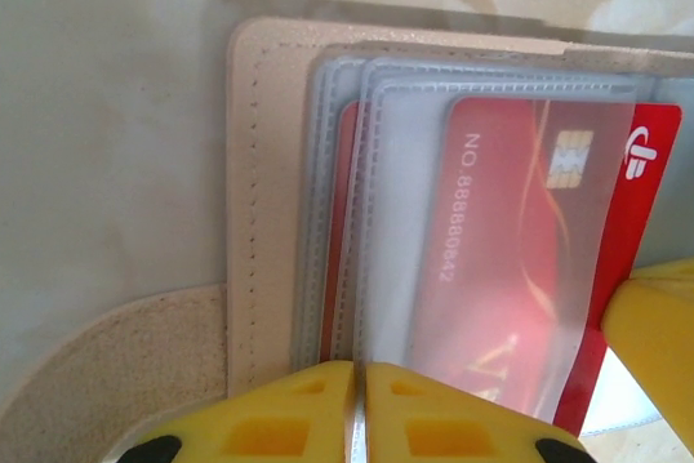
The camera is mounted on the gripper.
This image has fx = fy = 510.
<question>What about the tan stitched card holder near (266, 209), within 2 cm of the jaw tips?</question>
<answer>no</answer>
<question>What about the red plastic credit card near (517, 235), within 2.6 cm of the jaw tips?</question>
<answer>no</answer>
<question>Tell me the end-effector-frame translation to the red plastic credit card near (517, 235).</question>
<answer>right 3.0 cm, then up 2.4 cm, then forward 1.4 cm</answer>
